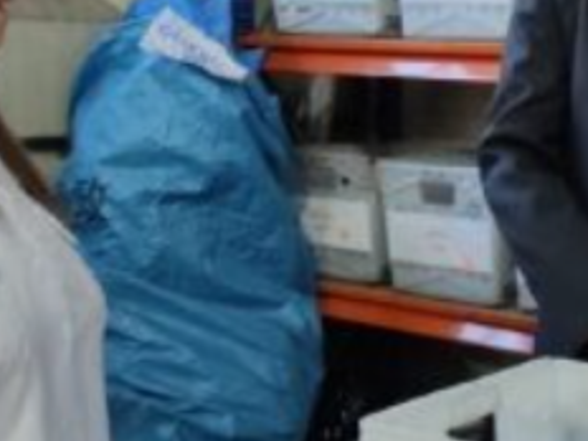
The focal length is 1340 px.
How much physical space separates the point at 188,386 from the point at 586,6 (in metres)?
1.39

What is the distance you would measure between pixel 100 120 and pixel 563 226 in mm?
1555

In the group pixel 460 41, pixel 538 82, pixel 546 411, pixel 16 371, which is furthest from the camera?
pixel 460 41

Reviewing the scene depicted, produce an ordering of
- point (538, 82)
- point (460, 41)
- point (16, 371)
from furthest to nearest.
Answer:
point (460, 41) > point (538, 82) > point (16, 371)

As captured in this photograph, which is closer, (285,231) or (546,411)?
(546,411)

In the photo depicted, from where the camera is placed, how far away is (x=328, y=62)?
2.86m

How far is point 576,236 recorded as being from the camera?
1336 millimetres

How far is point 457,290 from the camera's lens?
9.02 ft

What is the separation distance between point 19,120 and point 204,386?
2.43 ft

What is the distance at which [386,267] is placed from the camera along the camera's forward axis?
9.58ft

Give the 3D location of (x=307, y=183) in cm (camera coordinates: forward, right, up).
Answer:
(297, 3, 8)

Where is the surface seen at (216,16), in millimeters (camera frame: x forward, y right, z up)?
(2850, -162, 430)

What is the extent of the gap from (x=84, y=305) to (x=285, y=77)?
2041 mm

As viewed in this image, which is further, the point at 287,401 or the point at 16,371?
the point at 287,401

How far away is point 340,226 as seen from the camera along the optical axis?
9.57ft

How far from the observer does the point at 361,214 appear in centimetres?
287

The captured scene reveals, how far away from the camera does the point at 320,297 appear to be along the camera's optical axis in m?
2.96

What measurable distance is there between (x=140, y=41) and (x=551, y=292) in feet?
5.30

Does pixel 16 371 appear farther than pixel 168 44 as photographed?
No

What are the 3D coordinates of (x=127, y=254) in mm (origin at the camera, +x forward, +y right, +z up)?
(2630, -312, -63)

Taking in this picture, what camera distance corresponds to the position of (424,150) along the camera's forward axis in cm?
299

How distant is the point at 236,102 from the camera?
2.73 meters

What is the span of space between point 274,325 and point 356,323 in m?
0.37
